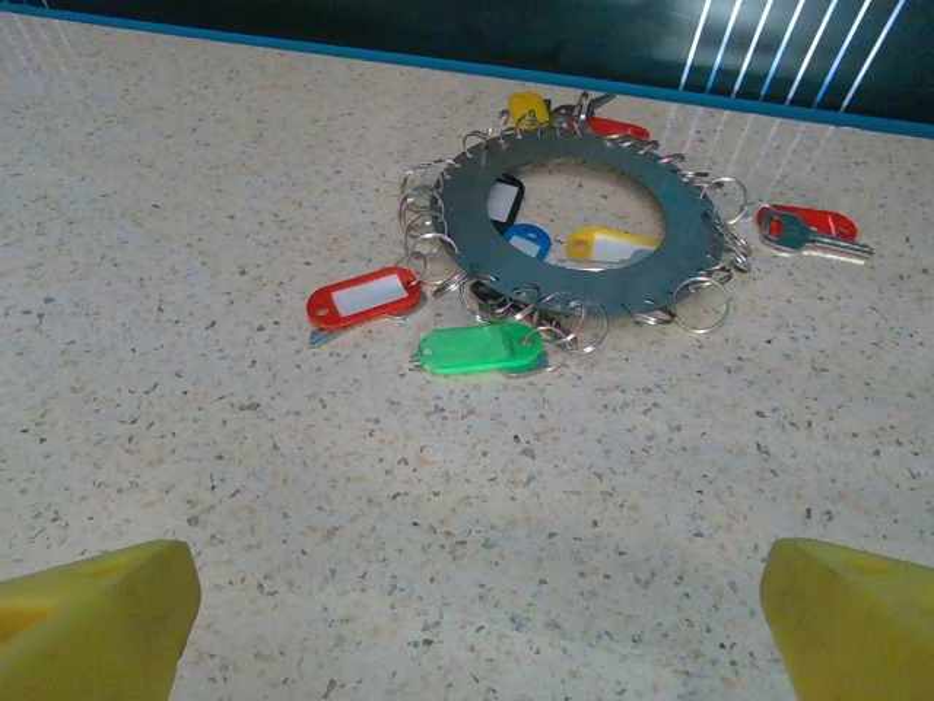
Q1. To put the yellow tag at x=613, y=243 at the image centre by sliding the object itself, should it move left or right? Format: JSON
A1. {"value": "left"}

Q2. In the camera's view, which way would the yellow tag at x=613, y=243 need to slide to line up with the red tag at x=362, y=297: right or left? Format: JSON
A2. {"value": "left"}

